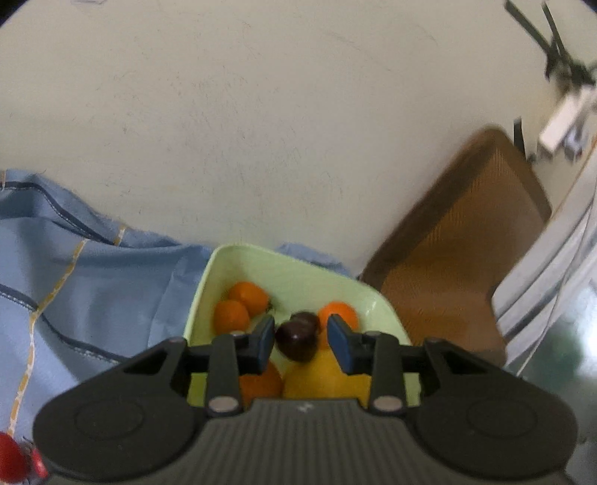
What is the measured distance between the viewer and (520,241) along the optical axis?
37.9 cm

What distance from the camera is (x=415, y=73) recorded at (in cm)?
18.7

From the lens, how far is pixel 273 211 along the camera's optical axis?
252 mm

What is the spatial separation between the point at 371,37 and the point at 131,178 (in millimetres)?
223

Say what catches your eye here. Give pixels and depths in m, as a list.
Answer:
- blue checked cloth (75, 283): 0.158 m
- dark plum (297, 341): 0.148 m
- large yellow fruit (325, 378): 0.148 m
- pale green bowl (231, 261): 0.224 m

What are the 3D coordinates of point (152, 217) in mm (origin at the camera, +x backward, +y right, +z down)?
(-221, -137, -34)

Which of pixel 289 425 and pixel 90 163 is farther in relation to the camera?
pixel 90 163

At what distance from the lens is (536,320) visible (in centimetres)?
41.5

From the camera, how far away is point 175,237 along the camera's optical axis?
24.1cm

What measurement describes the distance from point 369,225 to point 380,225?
1.4 centimetres

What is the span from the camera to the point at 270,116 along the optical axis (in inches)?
7.58

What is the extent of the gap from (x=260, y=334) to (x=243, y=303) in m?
0.104

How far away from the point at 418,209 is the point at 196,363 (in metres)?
0.256

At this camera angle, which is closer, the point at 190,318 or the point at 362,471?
the point at 362,471

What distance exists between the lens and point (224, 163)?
209mm

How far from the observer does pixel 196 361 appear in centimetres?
8.9

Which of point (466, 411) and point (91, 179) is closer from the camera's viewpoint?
point (466, 411)

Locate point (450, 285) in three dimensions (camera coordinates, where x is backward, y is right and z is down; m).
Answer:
(-0.379, 0.219, 0.046)
